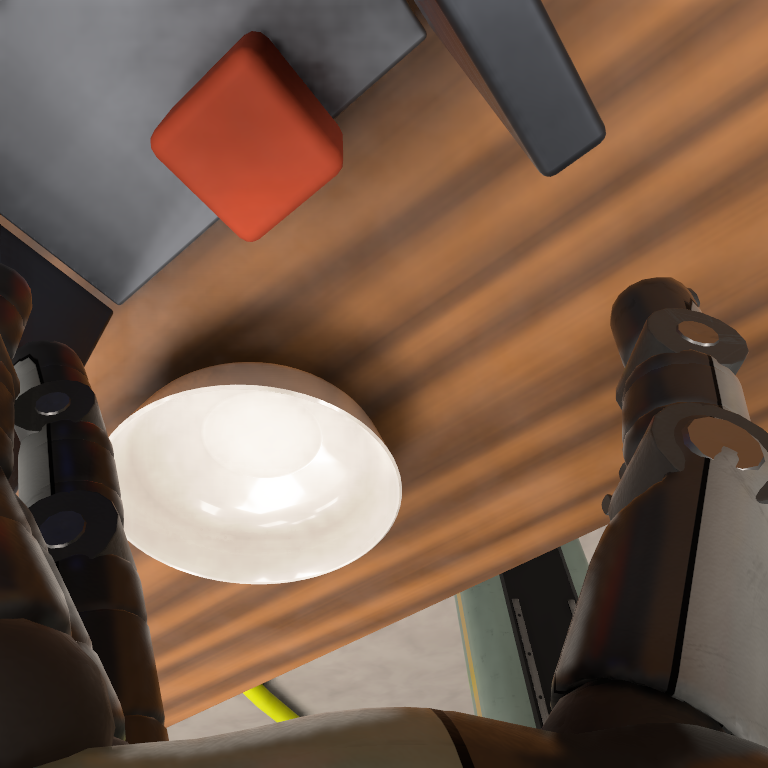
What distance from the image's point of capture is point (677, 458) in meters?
0.09

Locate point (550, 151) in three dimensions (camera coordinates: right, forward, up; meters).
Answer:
(0.027, 0.096, 0.038)

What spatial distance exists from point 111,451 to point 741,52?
282 mm

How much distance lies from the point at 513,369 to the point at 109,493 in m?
0.27

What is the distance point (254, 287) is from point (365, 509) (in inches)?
5.87

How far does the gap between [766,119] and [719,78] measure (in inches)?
1.28

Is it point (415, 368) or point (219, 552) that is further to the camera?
point (219, 552)

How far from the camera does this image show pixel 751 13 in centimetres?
23.6

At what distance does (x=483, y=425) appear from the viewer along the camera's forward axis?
37.0 centimetres

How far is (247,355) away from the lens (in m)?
0.33

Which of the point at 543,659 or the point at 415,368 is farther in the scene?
the point at 543,659

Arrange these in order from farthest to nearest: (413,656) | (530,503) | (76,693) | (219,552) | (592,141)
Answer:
(413,656)
(530,503)
(219,552)
(592,141)
(76,693)

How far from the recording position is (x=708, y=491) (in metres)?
0.08

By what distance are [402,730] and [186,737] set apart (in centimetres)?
321.8

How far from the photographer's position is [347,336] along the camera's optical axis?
0.32 metres

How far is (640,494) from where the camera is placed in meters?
0.09

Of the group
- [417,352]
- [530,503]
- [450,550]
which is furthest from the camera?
[450,550]

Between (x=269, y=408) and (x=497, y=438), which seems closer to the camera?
(x=269, y=408)

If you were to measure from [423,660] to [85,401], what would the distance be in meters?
2.51

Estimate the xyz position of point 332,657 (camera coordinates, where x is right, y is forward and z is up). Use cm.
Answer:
(-20.1, 230.6, -106.5)

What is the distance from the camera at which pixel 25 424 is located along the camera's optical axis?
118 millimetres

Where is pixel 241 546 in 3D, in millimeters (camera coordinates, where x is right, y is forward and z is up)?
(-90, 376, -103)

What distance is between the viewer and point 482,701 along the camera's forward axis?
82.8 centimetres
